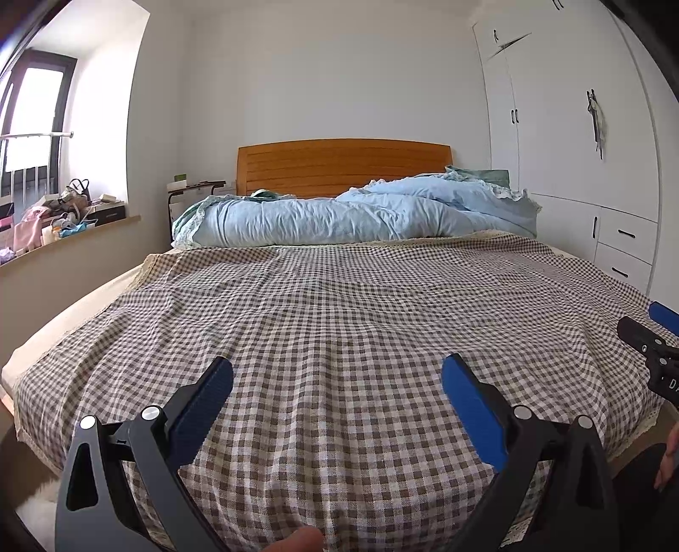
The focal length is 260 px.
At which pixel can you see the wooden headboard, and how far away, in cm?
[344,166], 187.4 cm

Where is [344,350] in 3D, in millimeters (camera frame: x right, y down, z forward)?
(9, 74, 289)

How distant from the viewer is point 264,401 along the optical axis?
0.21 metres

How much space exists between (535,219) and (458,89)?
5.706ft

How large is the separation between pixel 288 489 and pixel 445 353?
21.6 cm

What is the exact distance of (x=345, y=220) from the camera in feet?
2.80

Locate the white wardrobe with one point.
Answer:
[573,149]

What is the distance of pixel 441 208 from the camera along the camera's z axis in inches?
31.29

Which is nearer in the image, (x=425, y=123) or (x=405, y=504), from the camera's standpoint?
(x=405, y=504)

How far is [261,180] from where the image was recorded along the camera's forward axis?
1.88 metres

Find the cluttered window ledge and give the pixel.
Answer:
(64, 212)

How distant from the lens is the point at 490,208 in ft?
2.73

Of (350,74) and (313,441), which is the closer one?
(313,441)

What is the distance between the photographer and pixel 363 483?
14.7 centimetres

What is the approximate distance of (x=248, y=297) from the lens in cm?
44.0

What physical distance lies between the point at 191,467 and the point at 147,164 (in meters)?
2.02

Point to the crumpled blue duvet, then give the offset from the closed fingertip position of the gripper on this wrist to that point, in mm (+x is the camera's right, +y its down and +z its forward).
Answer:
(361,212), offset (85, -281, 729)

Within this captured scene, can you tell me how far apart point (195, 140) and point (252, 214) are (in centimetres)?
163.0

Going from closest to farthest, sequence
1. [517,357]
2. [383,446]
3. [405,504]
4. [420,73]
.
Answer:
[405,504] → [383,446] → [517,357] → [420,73]

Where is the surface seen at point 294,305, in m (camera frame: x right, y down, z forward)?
(-0.068, 0.033, 0.418)

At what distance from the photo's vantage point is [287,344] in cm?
30.3
